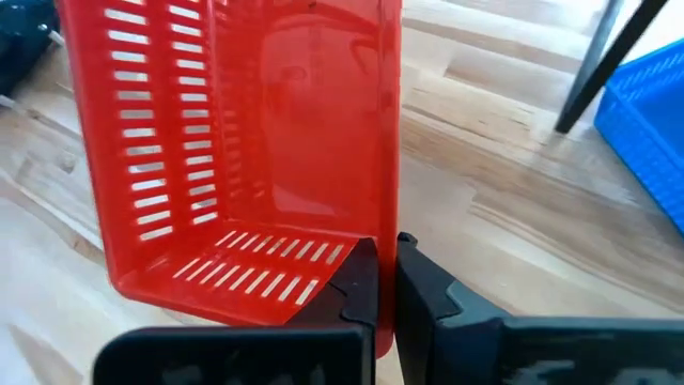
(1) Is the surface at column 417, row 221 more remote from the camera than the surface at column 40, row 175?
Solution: no
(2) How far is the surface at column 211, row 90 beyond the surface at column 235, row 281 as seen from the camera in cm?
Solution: approximately 3.7 centimetres
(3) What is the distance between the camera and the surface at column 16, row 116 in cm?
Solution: approximately 43.8 centimetres
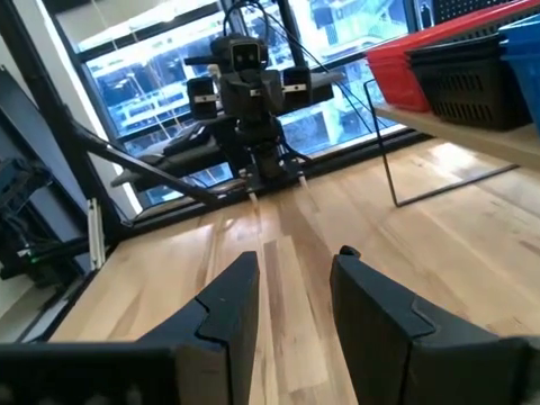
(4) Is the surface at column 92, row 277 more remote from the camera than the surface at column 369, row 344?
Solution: yes
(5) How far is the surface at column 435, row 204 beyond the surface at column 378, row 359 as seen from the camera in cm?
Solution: approximately 42.9 centimetres
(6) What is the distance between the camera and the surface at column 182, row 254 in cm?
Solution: approximately 60.0 centimetres
